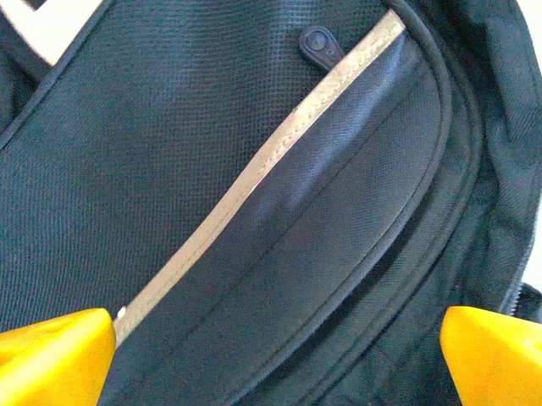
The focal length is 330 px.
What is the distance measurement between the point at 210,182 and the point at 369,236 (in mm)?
69

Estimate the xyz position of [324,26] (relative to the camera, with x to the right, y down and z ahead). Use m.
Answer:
(0.022, -0.071, 0.134)

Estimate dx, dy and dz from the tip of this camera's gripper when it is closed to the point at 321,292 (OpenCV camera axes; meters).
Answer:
(0.018, 0.001, 0.038)

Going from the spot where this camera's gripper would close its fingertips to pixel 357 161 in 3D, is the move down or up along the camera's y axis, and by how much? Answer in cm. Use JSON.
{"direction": "up", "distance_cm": 5.2}

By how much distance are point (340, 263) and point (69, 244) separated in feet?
0.402

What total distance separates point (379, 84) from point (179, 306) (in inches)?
4.75

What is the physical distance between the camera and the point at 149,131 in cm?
14.5

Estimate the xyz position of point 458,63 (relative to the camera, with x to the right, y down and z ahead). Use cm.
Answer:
(7.8, -5.8, 13.7)

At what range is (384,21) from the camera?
129mm

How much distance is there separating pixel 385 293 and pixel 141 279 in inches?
4.17

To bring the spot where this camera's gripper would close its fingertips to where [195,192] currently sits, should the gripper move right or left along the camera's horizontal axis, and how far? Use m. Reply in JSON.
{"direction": "left", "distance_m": 0.034}

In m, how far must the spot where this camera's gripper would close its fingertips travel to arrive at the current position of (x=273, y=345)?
0.046

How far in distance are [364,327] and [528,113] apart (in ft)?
0.334

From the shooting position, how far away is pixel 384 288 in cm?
13.8

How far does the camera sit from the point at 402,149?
13.1 centimetres

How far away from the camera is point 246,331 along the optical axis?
137 mm

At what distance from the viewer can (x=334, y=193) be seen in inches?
5.28

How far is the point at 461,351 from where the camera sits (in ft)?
0.278

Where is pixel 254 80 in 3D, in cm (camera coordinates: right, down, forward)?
(-0.7, -5.0, 13.6)

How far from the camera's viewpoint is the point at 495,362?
7.2 centimetres

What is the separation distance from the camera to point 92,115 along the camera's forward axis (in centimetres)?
15.0

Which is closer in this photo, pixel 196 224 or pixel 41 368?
pixel 41 368

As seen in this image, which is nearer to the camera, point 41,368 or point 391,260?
point 41,368

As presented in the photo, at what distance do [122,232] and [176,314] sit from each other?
4.4 cm

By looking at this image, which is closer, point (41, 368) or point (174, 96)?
point (41, 368)
